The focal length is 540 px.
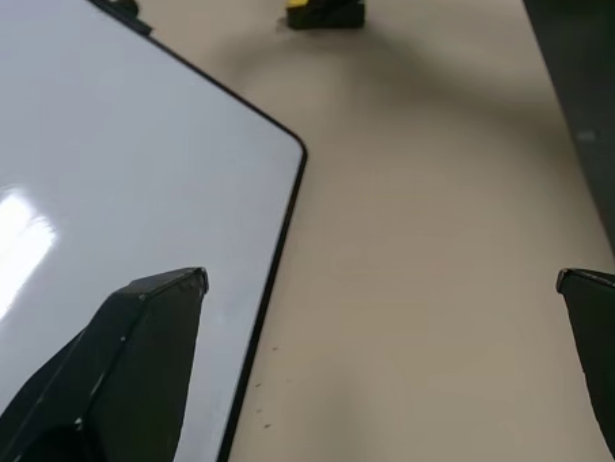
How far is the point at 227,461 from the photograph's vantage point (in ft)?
0.625

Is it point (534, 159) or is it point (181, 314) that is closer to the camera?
point (181, 314)

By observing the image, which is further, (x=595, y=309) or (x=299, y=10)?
(x=299, y=10)

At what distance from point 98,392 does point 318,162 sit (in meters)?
0.263

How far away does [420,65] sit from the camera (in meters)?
0.395

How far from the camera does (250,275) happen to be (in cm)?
24.3

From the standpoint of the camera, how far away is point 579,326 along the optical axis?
93 millimetres

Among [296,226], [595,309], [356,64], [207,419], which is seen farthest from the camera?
[356,64]

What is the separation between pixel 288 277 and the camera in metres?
0.252

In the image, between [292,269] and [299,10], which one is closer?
[292,269]

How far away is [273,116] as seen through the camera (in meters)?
0.364

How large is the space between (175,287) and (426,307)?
0.167 metres

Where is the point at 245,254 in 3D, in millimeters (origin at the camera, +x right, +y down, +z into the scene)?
(-28, 11, 250)

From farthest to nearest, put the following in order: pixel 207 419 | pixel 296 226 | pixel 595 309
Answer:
pixel 296 226
pixel 207 419
pixel 595 309

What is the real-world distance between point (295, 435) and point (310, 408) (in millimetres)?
12

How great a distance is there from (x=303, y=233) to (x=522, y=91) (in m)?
0.198

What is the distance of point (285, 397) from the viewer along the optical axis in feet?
0.680

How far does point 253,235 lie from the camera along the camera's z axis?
26.0cm

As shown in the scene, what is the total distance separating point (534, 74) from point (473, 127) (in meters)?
0.083

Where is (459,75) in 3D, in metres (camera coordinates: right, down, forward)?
(0.109, -0.112, 0.382)

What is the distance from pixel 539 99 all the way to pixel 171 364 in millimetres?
337

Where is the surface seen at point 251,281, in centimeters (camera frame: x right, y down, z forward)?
(-2.4, 2.3, 24.1)

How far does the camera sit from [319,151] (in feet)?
1.066
